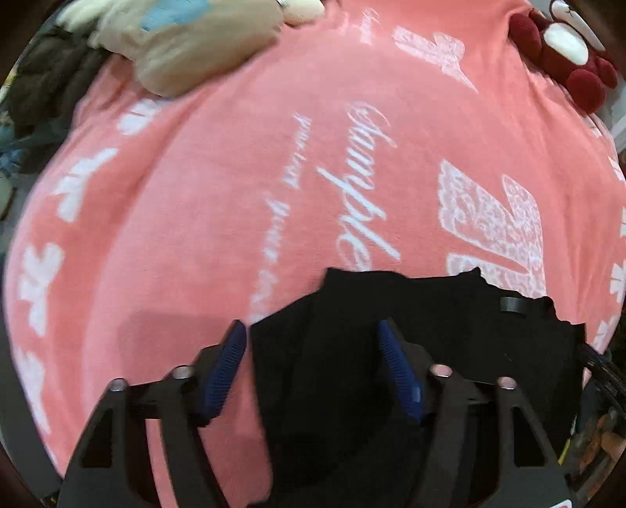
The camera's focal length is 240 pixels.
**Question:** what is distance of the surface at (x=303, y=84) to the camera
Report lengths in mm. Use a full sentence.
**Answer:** The camera sees the surface at (x=303, y=84) at a depth of 248mm.

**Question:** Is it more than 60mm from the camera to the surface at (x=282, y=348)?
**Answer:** yes

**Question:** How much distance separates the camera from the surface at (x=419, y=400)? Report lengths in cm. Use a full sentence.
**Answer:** From the lens, the surface at (x=419, y=400) is about 6.6cm away.

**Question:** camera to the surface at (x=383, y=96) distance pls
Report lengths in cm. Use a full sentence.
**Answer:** Looking through the camera, the surface at (x=383, y=96) is about 25.2cm away.

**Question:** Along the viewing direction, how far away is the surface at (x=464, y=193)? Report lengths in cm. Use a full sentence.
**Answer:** Along the camera's viewing axis, the surface at (x=464, y=193) is 21.1cm out.

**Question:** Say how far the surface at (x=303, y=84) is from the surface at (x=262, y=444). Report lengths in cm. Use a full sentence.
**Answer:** From the surface at (x=303, y=84) to the surface at (x=262, y=444) it is 37.3cm.

